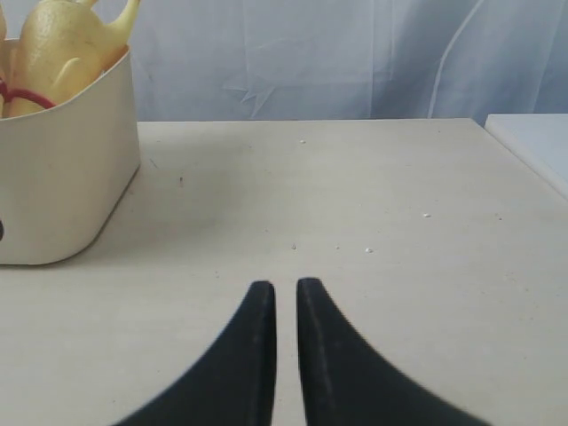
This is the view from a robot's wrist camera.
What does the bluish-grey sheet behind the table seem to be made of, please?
It seems to be made of thin plastic or a similar sheet material.
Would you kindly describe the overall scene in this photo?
Two dark gripper fingers reach in from the bottom edge over a mostly bare, pale tabletop with a few small specks on it. At the left is a cream-coloured container holding something yellow with a bit of red. A bluish-grey sheet hangs behind the table, and part of another pale surface shows at the right.
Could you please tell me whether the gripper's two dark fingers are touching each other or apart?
Apart, with a gap between them
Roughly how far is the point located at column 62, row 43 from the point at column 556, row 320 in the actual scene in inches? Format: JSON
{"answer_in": 19.9}
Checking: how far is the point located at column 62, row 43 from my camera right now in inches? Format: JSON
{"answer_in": 16.8}
